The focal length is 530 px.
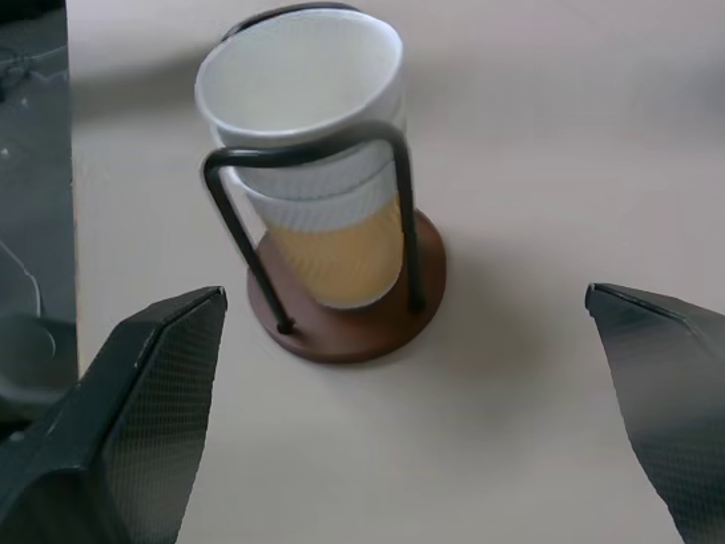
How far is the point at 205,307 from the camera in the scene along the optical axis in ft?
0.299

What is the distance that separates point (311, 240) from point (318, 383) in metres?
0.076

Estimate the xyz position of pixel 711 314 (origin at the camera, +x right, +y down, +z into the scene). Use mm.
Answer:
(52, 6, 78)

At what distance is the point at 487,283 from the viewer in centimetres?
26.4

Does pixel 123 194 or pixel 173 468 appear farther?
pixel 123 194

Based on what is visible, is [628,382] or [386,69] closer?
[628,382]

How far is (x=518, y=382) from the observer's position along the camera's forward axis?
232mm

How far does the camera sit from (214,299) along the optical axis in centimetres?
9.6

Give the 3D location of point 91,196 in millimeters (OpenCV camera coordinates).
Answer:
(-180, -50, 343)

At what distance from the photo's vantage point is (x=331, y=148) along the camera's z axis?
156 mm

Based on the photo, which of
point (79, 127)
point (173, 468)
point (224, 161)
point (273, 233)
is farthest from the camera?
point (79, 127)

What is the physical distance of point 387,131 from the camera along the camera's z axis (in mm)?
163

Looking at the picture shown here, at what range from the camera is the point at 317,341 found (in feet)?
0.809

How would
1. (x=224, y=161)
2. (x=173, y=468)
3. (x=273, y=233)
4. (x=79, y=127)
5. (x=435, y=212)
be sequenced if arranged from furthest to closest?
(x=79, y=127) → (x=435, y=212) → (x=273, y=233) → (x=224, y=161) → (x=173, y=468)

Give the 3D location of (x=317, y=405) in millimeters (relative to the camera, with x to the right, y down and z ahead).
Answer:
(-20, 60, 238)

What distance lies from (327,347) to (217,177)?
104 mm

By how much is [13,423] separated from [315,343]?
294mm

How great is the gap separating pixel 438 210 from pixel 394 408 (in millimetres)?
116

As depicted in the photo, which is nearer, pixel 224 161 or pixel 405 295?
pixel 224 161

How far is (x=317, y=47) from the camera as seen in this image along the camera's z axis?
19.2 centimetres

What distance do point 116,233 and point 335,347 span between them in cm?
16.9

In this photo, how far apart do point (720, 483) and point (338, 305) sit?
0.193m

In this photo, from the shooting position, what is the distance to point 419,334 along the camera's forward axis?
0.825 feet
